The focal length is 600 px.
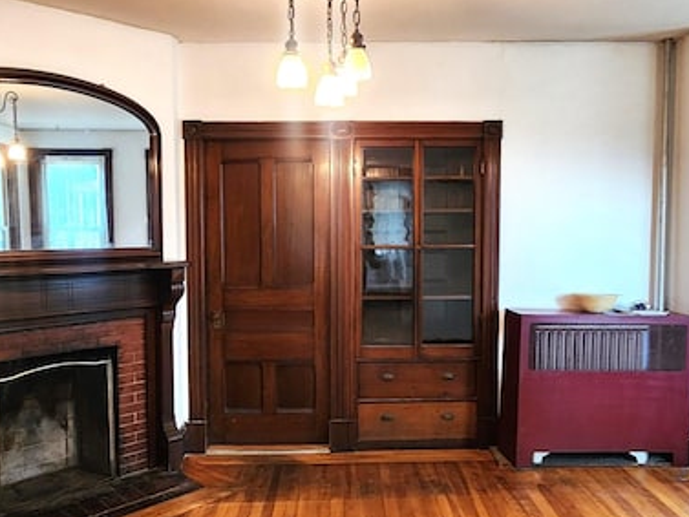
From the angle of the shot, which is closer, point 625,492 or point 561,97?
point 625,492

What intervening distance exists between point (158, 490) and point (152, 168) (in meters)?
1.80

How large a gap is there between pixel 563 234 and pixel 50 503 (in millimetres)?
3306

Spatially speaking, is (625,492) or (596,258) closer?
(625,492)

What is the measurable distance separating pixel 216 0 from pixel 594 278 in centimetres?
279

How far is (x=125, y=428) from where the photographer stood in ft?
11.3

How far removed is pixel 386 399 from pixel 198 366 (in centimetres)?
122

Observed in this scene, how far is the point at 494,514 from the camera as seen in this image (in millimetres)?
2987

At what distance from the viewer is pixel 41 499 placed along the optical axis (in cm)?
312

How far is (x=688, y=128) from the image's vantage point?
3.56 m

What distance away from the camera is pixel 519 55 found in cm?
376

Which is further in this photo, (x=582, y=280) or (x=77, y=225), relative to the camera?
(x=582, y=280)

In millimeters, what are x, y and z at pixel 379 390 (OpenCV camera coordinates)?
(227, 850, 3863)

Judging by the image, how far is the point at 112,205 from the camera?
11.0 feet

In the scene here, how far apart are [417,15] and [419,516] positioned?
263cm

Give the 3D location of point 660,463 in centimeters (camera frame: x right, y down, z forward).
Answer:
(190, 123, 354)

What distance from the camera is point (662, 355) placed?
3455 mm

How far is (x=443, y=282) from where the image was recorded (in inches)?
153

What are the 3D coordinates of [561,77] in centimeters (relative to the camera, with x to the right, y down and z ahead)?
(138, -115, 377)

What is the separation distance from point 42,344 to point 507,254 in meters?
2.72

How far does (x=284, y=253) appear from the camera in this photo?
3830 millimetres
